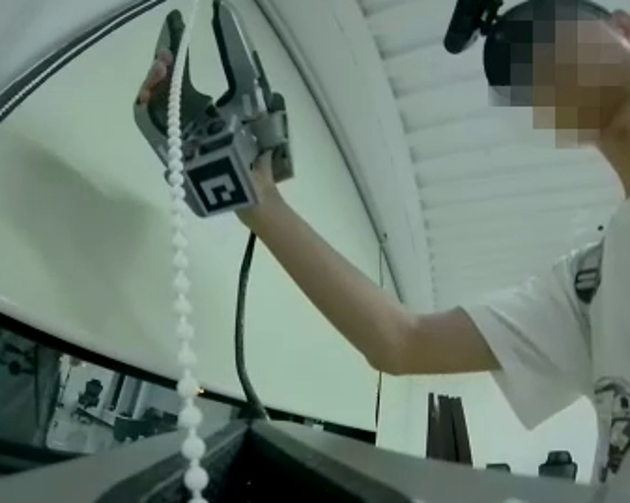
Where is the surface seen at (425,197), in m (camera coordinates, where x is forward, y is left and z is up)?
(1.982, -0.768, 0.380)

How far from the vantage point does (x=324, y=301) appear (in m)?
0.325

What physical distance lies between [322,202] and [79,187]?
2.631 feet

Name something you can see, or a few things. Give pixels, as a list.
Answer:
- chain (184, 279)

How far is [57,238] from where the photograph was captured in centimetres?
19.5

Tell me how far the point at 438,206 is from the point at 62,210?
2171 mm

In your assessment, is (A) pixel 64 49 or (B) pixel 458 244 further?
(B) pixel 458 244

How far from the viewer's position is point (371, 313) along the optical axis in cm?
32.8

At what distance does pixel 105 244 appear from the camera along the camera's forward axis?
24.4 centimetres

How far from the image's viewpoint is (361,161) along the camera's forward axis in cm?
141.2

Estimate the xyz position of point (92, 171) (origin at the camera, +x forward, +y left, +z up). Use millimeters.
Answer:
(241, 231, 95)

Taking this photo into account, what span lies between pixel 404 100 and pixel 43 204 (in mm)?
1614

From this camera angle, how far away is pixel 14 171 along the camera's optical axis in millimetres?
162

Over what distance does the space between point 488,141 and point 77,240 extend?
1.923 meters

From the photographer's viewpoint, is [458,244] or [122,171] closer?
[122,171]

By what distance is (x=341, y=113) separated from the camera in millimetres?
1198

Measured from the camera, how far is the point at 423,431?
2.446m

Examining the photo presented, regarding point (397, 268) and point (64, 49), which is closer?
point (64, 49)
